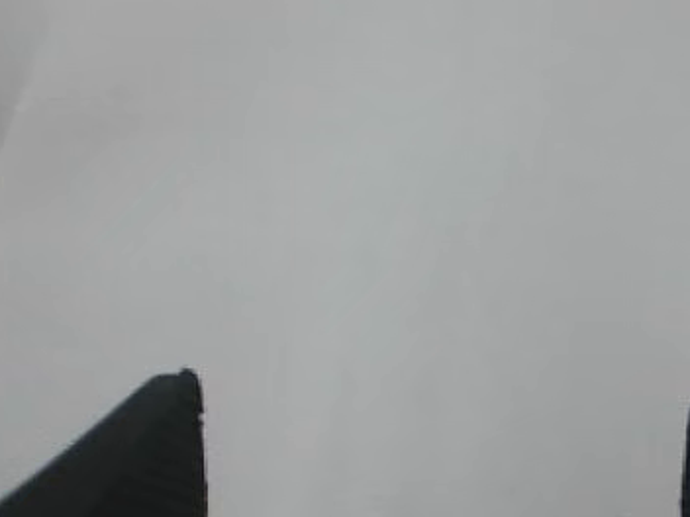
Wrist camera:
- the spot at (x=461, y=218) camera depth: 41.6 cm
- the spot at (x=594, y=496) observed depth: 34.1 cm
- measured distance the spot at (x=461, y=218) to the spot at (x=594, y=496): 13.2 cm
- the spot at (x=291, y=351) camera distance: 39.1 cm
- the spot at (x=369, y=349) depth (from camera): 38.6 cm
